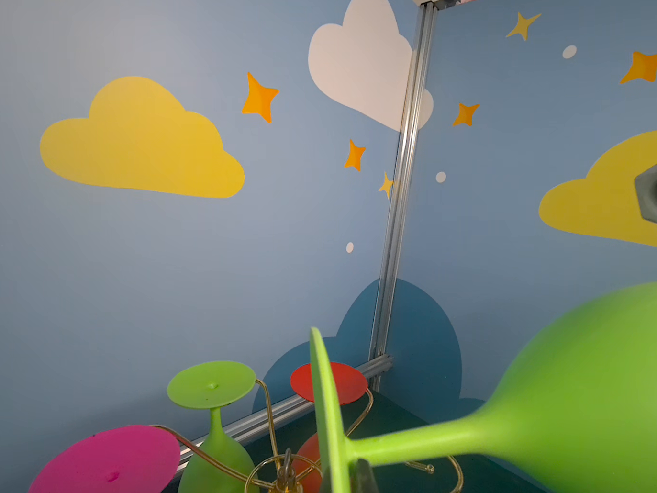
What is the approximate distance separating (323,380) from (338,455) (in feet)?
0.07

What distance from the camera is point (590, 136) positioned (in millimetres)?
609

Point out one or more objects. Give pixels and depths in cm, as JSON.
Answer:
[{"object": "foot disc", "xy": [327, 423], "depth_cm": 8.7}]

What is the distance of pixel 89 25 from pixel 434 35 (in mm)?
702

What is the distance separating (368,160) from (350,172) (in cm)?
6.4

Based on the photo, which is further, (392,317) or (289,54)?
(392,317)

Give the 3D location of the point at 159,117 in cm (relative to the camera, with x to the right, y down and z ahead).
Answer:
(-22.2, -15.4, 46.5)

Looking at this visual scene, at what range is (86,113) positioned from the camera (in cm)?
41.2

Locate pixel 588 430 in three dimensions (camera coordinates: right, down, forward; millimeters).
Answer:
(71, 46, 78)

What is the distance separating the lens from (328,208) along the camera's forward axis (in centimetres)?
71.7

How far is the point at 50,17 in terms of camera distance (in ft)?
1.26

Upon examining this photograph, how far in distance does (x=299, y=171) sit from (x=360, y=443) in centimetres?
58.3

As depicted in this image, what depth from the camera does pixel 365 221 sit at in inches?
32.16

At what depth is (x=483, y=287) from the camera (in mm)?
736

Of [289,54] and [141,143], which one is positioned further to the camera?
[289,54]

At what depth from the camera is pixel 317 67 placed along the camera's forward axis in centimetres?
63.3

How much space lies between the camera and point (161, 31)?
0.45m
